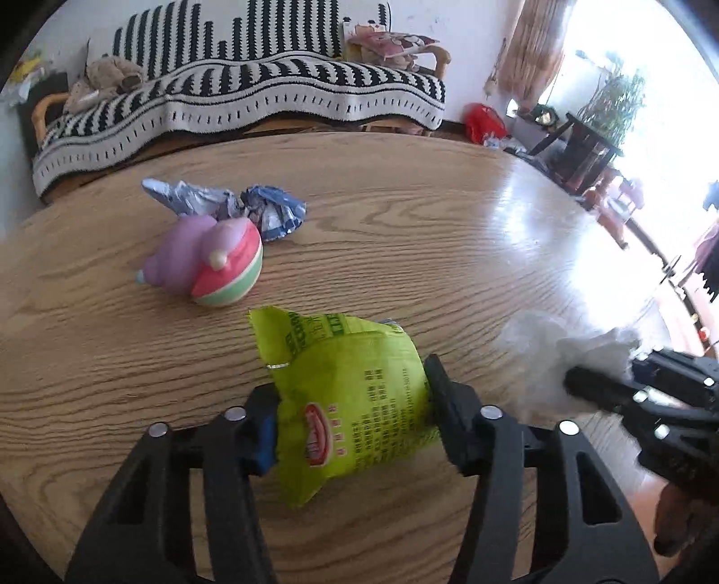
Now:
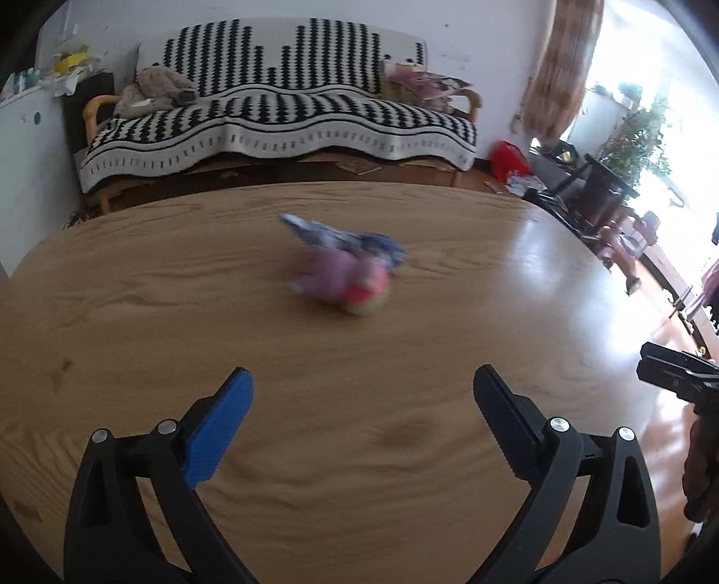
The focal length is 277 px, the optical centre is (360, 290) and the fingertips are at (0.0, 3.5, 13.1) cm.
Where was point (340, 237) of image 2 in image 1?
[211, 198]
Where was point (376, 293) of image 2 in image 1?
[226, 273]
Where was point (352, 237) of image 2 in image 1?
[232, 195]
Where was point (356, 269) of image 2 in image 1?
[206, 241]
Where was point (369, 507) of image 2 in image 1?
out of view
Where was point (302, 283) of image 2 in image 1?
[145, 269]
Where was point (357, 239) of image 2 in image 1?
[235, 197]
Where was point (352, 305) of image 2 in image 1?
[200, 294]
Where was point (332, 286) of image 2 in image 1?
[172, 270]
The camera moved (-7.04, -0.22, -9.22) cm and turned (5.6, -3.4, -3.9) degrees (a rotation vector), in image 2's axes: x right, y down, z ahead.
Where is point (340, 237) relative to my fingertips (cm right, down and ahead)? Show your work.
In image 1: (211, 198)
Lens distortion: too large to triangulate
Depth by eye ≈ 27.1 cm
Right of the camera = (x - centre x) · depth / focal length = (340 - 360) · 27.1 / 277 = -2.0 cm
Down from the camera = (y - centre y) · depth / focal length = (237 - 290) · 27.1 / 277 = -5.2 cm
Offset = (right, down, depth) - fingertips = (-2.0, -5.2, 27.1) - (0.0, 3.5, 13.1) = (-2.0, -8.7, 14.0) cm
If I closed now, would that point be between the fingertips? no
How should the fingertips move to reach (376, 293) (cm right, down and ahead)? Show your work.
In image 1: (226, 273)
Lens distortion: small
Without the rotation = (226, 273) rotated by (-5.6, 3.4, 3.9) degrees = (247, 292)
Disparity in x = 247 - 376 = -129 px
Pixels from centre = 247 - 360 = -113 px
Depth = (focal length · move right - pixels from centre · move ahead) / disparity = (277 · (-7.04) - (-113) · (-9.22)) / (-129) = (-1950.08 - 1041.86) / (-129) = -2991.94 / (-129) = 23.2 cm
Right of the camera = (x - centre x) · depth / focal length = (376 - 360) · 23.2 / 277 = 1.3 cm
Down from the camera = (y - centre y) · depth / focal length = (293 - 290) · 23.2 / 277 = 0.3 cm
Offset = (right, down, depth) - fingertips = (1.3, 0.3, 23.2) - (0.0, 3.5, 13.1) = (1.3, -3.2, 10.1) cm
If I closed now, would that point be between the fingertips? no
